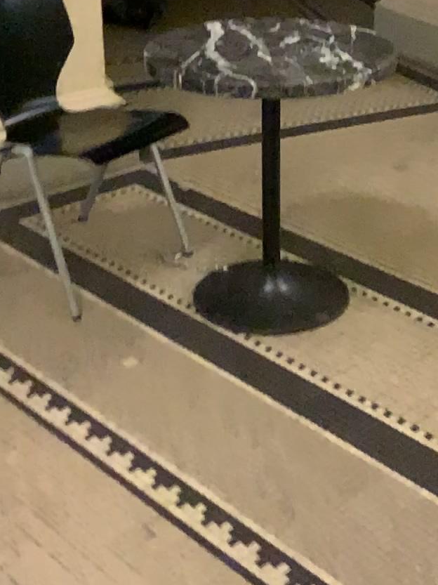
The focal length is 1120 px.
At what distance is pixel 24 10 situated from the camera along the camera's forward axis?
9.70 feet

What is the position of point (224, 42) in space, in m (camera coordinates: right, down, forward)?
(0.01, -0.63, 2.79)

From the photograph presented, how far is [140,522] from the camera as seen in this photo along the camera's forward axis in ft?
7.50

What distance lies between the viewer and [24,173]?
148 inches

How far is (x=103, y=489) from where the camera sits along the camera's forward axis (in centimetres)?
238

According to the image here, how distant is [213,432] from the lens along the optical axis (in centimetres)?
255

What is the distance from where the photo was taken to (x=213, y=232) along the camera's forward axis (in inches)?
136

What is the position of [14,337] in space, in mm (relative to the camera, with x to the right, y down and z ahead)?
(-522, 110, 2951)

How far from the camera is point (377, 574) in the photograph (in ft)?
6.97

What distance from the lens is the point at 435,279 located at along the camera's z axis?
3.19 m

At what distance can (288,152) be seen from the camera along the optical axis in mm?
4044

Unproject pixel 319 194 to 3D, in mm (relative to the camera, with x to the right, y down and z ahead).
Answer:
(333, -322, 3716)

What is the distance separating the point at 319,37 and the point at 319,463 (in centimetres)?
108
